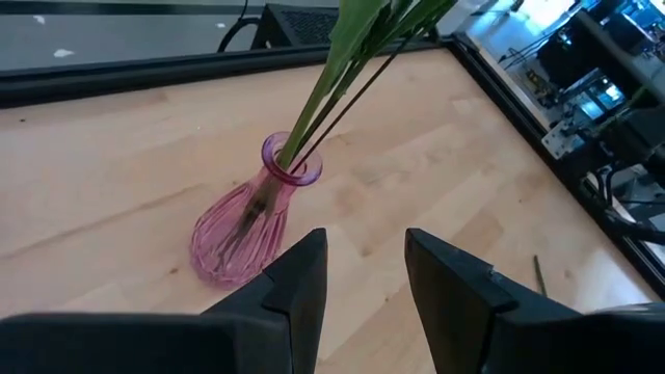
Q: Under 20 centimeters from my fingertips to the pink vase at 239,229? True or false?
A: True.
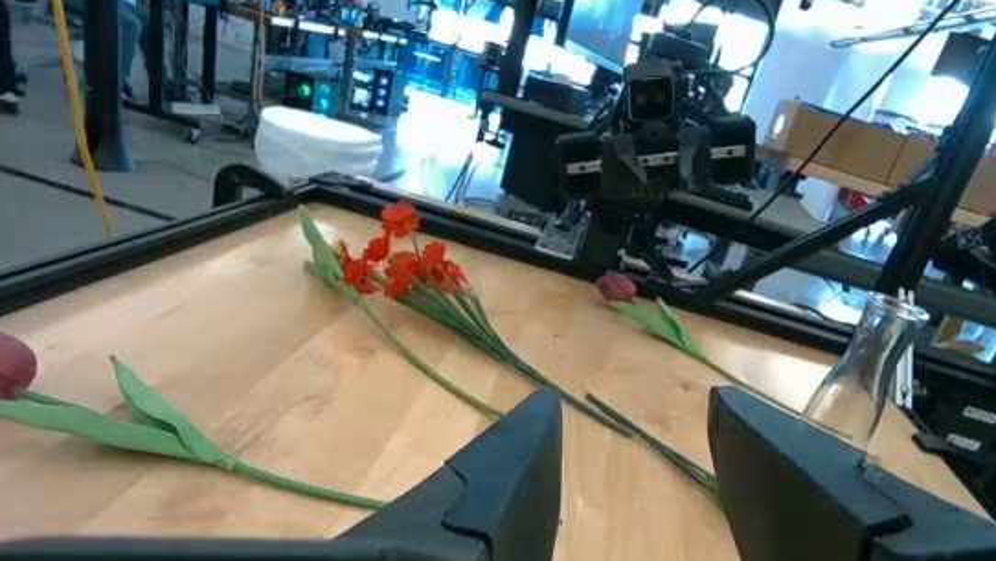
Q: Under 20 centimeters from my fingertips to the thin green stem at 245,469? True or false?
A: False.
